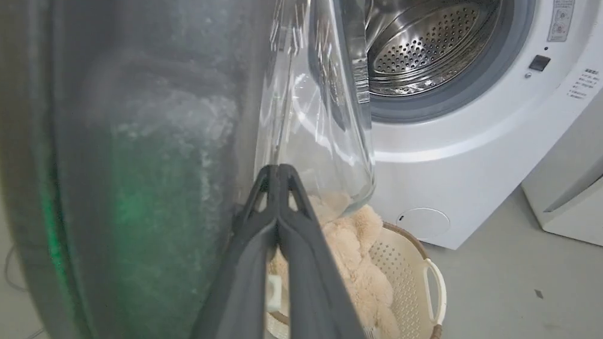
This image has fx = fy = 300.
Estimate the distance from the camera to pixel <577, 102>. Measure in inches. 17.7
What is the depth value of pixel <457, 230>? Measure in inches. 26.9
Please estimate how far pixel <581, 222> lies from pixel <577, 102>. Measure in inches. 21.5
Compute the norm of the vector from pixel <518, 331> to pixel <540, 87>. Measure in inches. 20.2
Depth-wise, which is further back, pixel <518, 331> or pixel <468, 107>? pixel <518, 331>
Checking: how far is pixel <460, 255> from my camera right now? Measure in inches. 29.9
